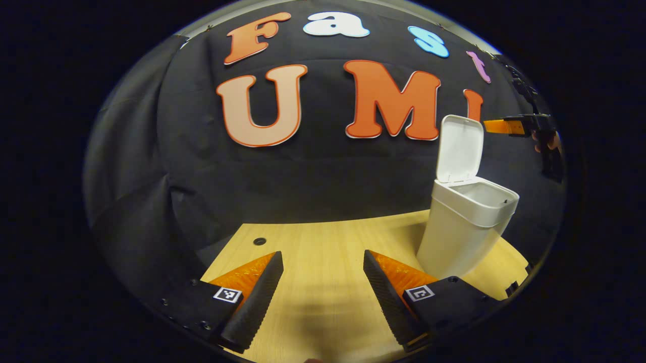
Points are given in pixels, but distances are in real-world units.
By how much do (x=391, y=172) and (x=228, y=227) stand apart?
2.350 feet

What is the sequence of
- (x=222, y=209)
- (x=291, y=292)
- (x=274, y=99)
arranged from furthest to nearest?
(x=222, y=209) → (x=274, y=99) → (x=291, y=292)

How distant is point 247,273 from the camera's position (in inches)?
3.86

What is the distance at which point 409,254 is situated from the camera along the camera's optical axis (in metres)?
0.392

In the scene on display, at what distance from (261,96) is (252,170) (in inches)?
11.07

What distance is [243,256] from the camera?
418 mm

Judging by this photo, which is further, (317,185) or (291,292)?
(317,185)

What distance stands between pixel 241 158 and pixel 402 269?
0.550m

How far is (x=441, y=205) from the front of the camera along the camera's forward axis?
0.285m

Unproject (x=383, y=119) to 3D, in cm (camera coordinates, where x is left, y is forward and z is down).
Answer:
(-19.6, 45.8, -24.3)

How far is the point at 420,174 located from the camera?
55.2 centimetres

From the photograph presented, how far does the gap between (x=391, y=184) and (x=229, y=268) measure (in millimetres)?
635

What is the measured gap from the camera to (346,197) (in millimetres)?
577

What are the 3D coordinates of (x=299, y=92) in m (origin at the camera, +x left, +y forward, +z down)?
(0.070, 0.408, -0.319)

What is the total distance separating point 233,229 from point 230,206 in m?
0.132

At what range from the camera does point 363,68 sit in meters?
0.370

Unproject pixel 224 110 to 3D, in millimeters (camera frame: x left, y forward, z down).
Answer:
(323, 405, -281)

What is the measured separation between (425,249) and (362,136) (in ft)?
1.405

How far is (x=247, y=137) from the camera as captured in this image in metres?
0.456

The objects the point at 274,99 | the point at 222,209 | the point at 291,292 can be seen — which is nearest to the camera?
the point at 291,292

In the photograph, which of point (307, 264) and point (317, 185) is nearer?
point (307, 264)

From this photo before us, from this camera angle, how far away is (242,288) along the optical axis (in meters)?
0.077

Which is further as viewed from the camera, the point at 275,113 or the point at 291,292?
the point at 275,113
